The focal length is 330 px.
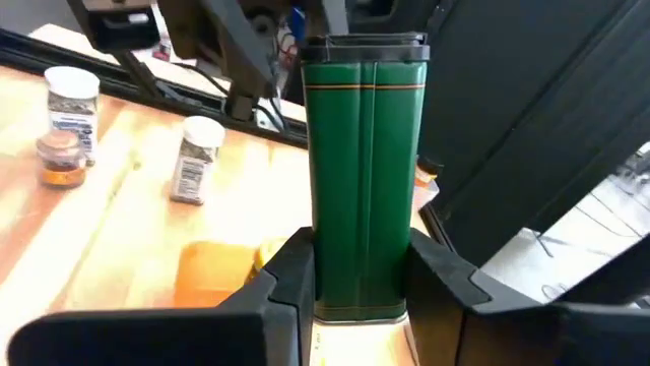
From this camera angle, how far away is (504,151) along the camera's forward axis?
1.450 m

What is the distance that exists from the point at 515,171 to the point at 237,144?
141.9 cm

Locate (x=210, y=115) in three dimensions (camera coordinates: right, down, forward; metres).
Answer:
(-0.203, -0.120, 0.570)

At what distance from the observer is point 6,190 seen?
33.7cm

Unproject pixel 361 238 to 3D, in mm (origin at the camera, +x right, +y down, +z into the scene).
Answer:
(9, 15, 90)

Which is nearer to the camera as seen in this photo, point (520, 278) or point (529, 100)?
point (529, 100)

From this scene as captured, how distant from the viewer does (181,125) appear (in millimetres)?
540

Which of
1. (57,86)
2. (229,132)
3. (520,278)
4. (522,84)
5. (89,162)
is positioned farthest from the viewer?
(520,278)

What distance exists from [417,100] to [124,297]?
13.25 inches

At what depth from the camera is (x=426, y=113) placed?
1.328 m

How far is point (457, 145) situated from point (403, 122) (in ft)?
4.777

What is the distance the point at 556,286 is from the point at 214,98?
8.865 feet

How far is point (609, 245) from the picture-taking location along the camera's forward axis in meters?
3.326

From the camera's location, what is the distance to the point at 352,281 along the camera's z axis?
9.4 centimetres

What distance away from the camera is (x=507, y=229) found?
1.830 metres

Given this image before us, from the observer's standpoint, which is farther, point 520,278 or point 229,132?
point 520,278

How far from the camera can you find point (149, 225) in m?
0.377
